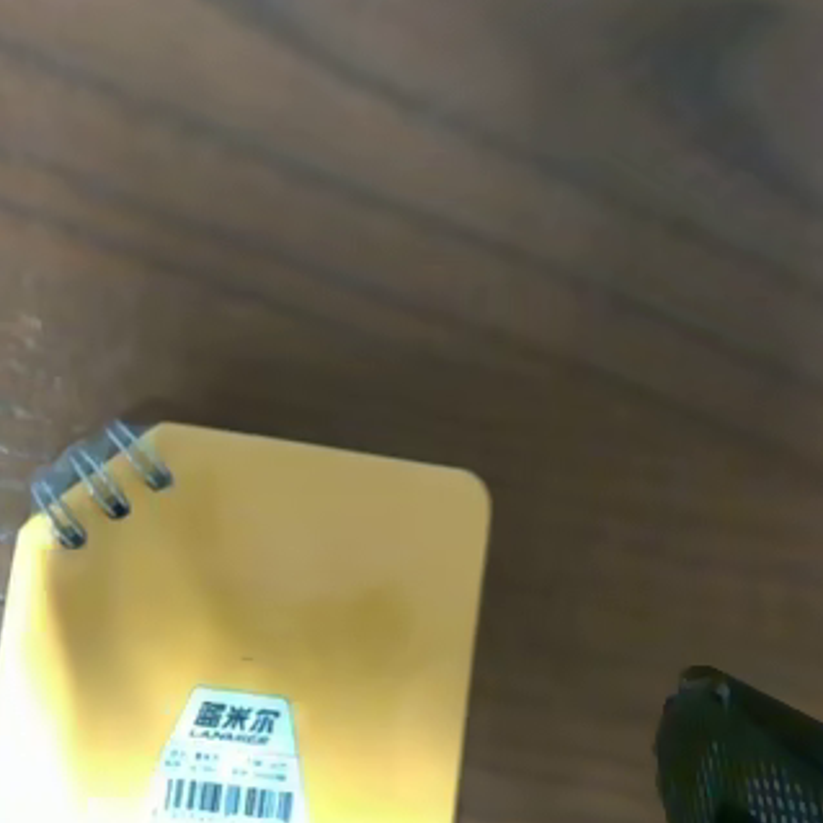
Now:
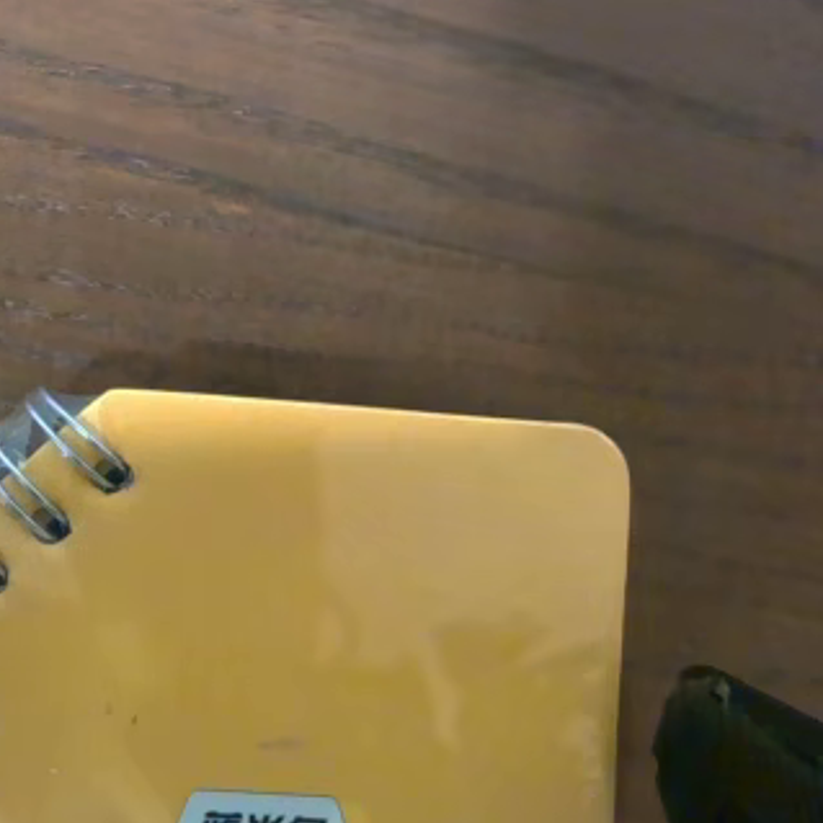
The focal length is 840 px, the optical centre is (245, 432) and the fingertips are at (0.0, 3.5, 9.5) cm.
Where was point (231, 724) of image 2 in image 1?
[223, 645]
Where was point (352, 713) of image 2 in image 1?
[302, 643]
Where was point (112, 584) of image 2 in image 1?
[154, 548]
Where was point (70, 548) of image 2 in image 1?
[128, 523]
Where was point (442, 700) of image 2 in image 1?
[361, 640]
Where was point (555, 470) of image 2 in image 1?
[443, 500]
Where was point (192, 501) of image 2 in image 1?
[210, 500]
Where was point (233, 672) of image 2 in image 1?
[227, 611]
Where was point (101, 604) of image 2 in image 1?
[146, 561]
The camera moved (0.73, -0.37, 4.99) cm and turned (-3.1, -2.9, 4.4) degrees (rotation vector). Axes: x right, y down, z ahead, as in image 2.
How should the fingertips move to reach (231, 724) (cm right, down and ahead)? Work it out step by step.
Same point in image 1: (223, 645)
Lens distortion: small
Corrected for the turn = (223, 645) rotated by (3.1, 2.9, -4.4) degrees = (280, 597)
Parallax in y = 597 - 724 = -127 px
Pixels from centre = 597 - 432 = 165 px
Depth = (focal length × move down - pixels from centre × move ahead) / parallax = (840 × (-0.37) - 165 × 4.99) / (-127) = (-310.8 - 823.35) / (-127) = -1134.15 / (-127) = 8.9 cm
Right of the camera = (x - centre x) × depth / focal length = (231 - 245) × 8.9 / 840 = -0.1 cm
Down from the camera = (y - centre y) × depth / focal length = (724 - 432) × 8.9 / 840 = 3.1 cm
From the fingertips = (right, down, depth) - fingertips = (-0.1, 3.1, 8.9) - (0.0, 3.5, 9.5) = (-0.1, -0.4, -0.6) cm
Between the fingers? yes
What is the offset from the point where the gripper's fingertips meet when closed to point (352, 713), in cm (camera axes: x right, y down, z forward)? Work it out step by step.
Same point in image 1: (302, 643)
Lens distortion: small
Corrected for the turn = (302, 643) rotated by (3.1, 2.9, -4.4) degrees = (358, 590)
Parallax in y = 590 - 713 = -123 px
Pixels from centre = 590 - 432 = 158 px
Depth = (focal length × move down - pixels from centre × move ahead) / parallax = (840 × (-0.37) - 158 × 4.99) / (-123) = (-310.8 - 788.42) / (-123) = -1099.22 / (-123) = 8.9 cm
Right of the camera = (x - centre x) × depth / focal length = (352 - 245) × 8.9 / 840 = 1.1 cm
Down from the camera = (y - centre y) × depth / focal length = (713 - 432) × 8.9 / 840 = 3.0 cm
From the fingertips = (right, down, depth) - fingertips = (1.1, 3.0, 8.9) - (0.0, 3.5, 9.5) = (1.1, -0.5, -0.6) cm
Between the fingers? yes
